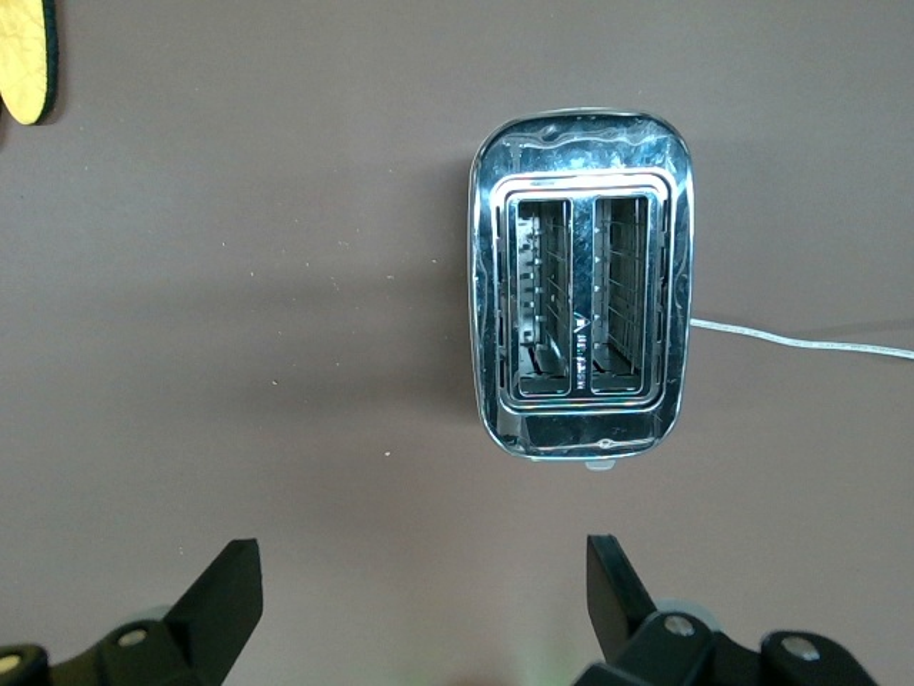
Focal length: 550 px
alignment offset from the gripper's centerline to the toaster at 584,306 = Right 0.101 metres / up 0.060 metres.
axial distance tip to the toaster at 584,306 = 0.235 metres.
